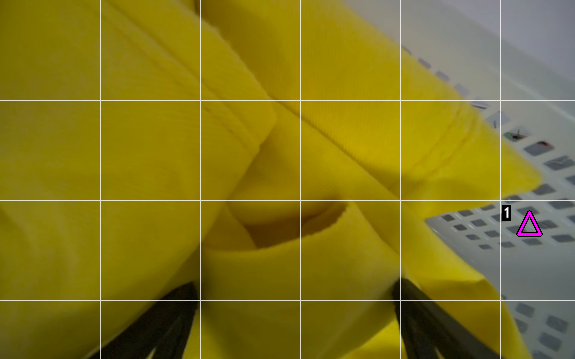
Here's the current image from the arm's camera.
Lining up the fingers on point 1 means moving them 141 millimeters right and 12 millimeters up.
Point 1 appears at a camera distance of 118 millimeters.
